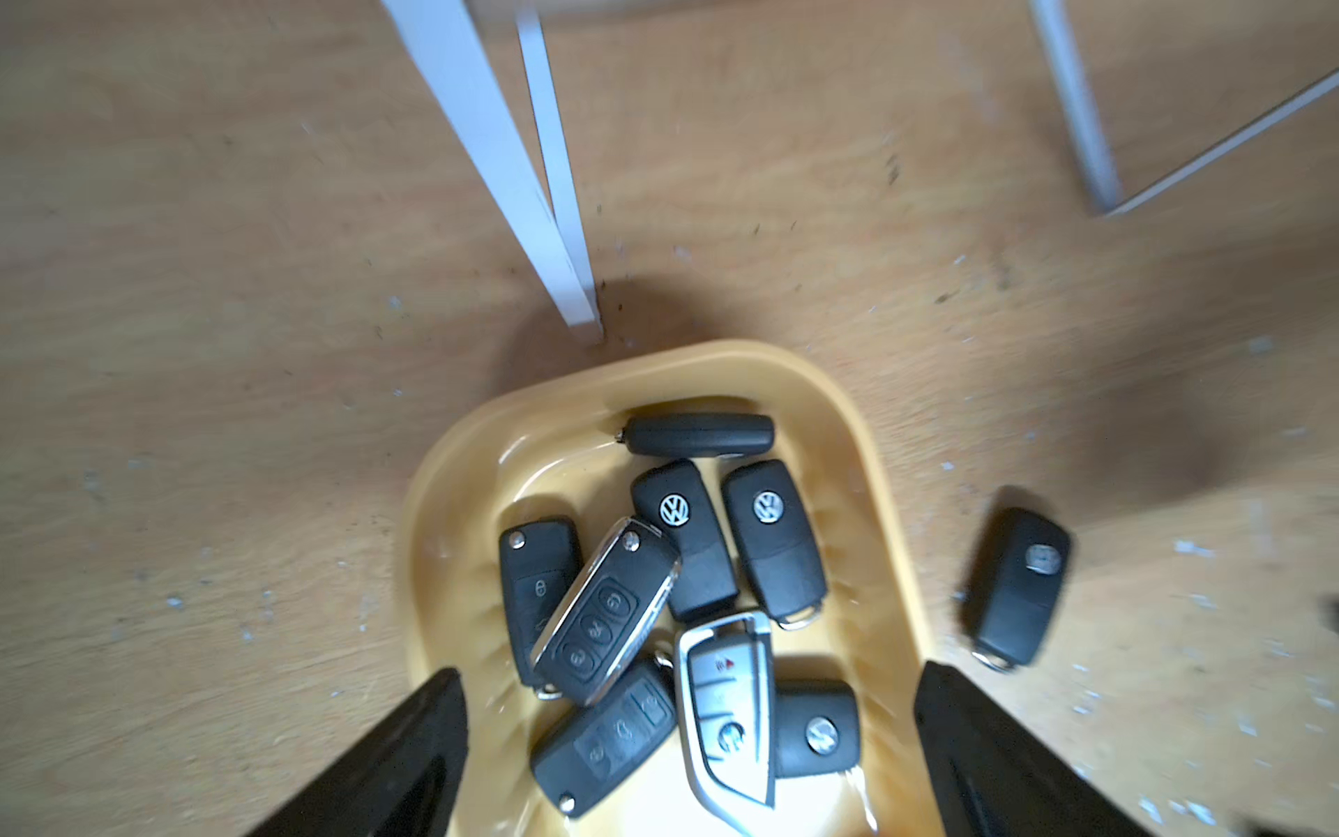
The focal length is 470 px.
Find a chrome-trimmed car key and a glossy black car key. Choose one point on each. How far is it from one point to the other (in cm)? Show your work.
Chrome-trimmed car key: pixel (722, 652), depth: about 18.9 cm
Glossy black car key: pixel (764, 510), depth: about 20.3 cm
Difference across the image: about 5.5 cm
Depth difference = 20.3 - 18.9 = 1.4 cm
Total distance = sqrt(difference across the image^2 + depth difference^2) = sqrt(5.5^2 + 1.4^2) = 5.7 cm
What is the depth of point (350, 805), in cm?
6.7
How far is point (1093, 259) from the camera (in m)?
0.250
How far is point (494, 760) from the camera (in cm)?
17.8
